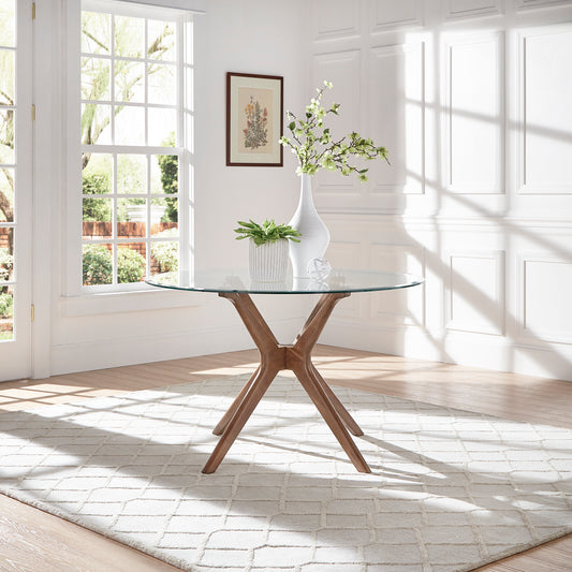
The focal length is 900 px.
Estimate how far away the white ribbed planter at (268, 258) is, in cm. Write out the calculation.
Edges: (268, 241), (268, 282)
Real span ~ 18.0 cm
Apparent span = 282 - 241 = 41 px
Depth = focal length * real span / apparent span = 900 * 18.0 / 41 = 395.1 cm
